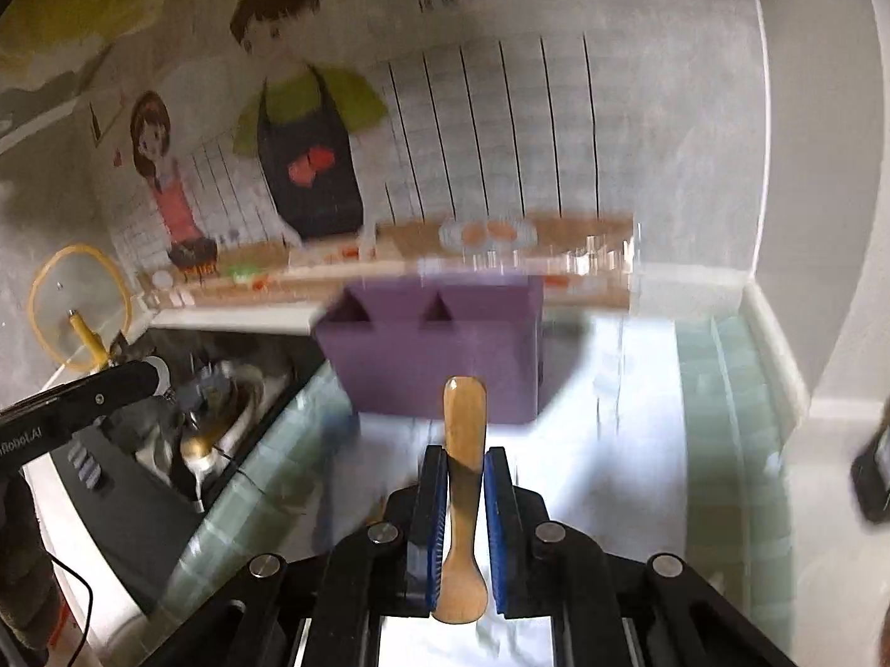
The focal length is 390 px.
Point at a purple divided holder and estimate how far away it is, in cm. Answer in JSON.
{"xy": [395, 339], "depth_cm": 28.5}
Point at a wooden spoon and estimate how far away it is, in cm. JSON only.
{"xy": [465, 399], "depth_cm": 11.2}
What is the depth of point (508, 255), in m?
0.435
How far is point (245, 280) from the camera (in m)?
0.610
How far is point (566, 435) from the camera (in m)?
0.309
